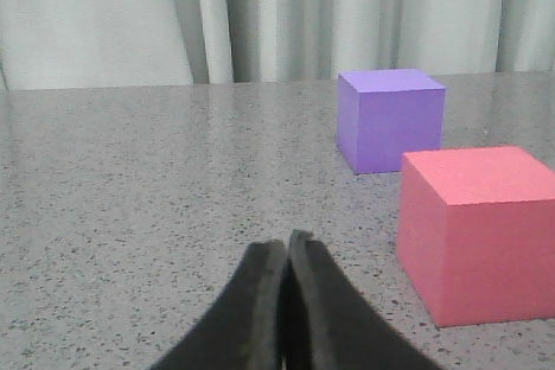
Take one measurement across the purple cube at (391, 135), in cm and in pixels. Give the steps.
Physical size ~ 7.7 cm
Opposite edges: (391, 70), (391, 171)
Size in the image = 171 - 70 = 101 px
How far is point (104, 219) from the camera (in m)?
0.348
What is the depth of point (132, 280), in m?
0.288
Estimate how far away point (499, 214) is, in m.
0.235
